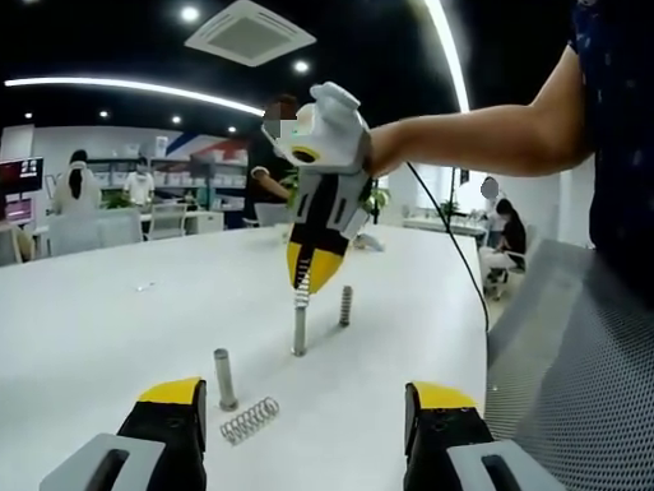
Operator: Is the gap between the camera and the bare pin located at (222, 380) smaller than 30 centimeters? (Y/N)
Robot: Y
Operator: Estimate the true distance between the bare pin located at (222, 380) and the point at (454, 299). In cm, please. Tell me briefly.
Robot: Somewhere around 47.0 centimeters.
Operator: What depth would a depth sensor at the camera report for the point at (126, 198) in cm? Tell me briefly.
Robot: About 290.9 centimeters from the camera.
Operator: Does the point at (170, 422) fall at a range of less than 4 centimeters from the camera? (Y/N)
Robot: N
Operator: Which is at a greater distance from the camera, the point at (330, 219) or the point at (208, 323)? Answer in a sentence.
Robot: The more distant is the point at (208, 323).
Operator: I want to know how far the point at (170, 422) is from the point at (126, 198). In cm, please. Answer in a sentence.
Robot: That's roughly 397.9 centimeters.
